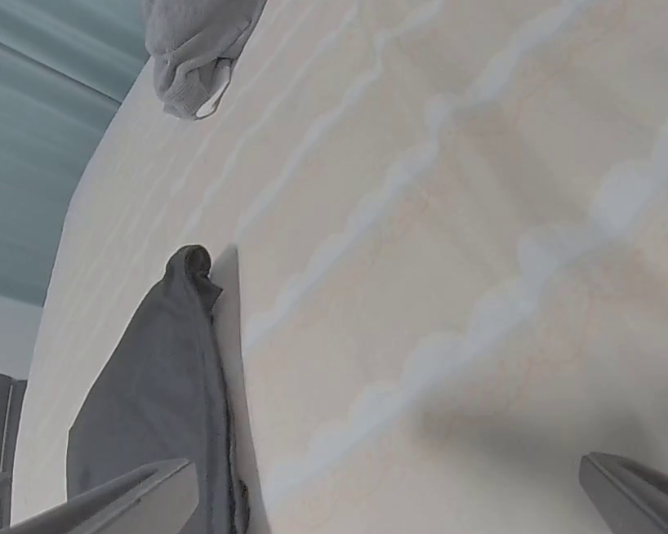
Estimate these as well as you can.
> In this picture, how far from the camera is point (502, 153)? No need to be exact.
0.14 meters
> In this picture, how far from the camera is point (272, 166)? No need to be exact.
0.26 meters
> In this picture, how far from the camera is point (355, 159)? No need to be exact.
0.20 meters
> In this picture, how far from the camera is point (215, 170)? No need to be exact.
0.34 meters
